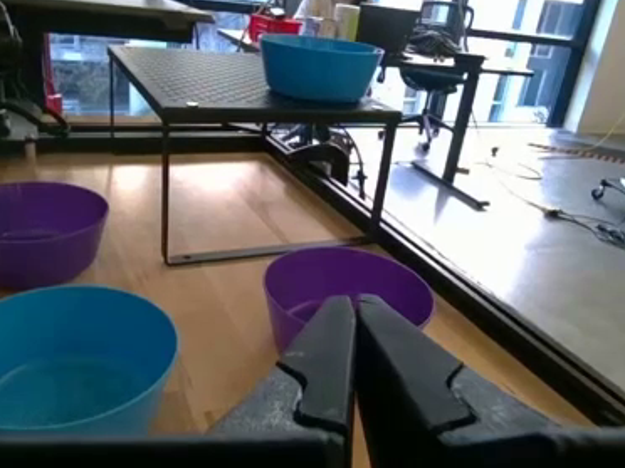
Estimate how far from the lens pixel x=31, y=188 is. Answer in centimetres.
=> Around 46.7 cm.
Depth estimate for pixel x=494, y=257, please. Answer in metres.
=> Around 2.498 m.
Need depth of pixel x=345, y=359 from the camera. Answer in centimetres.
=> Maybe 7.7 cm.
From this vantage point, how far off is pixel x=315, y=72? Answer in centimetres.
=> Estimated at 47.2 cm.
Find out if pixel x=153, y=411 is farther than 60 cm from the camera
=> No
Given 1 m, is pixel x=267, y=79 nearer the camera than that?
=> Yes
